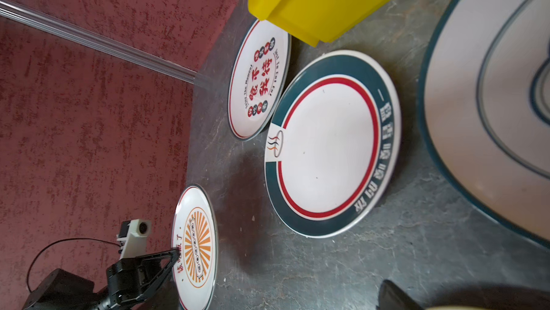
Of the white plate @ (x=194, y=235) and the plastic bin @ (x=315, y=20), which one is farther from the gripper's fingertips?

white plate

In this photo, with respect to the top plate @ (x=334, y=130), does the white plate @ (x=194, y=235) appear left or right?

left

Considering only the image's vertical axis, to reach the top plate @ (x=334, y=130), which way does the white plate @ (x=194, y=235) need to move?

up

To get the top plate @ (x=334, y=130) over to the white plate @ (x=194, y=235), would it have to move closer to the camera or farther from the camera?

farther

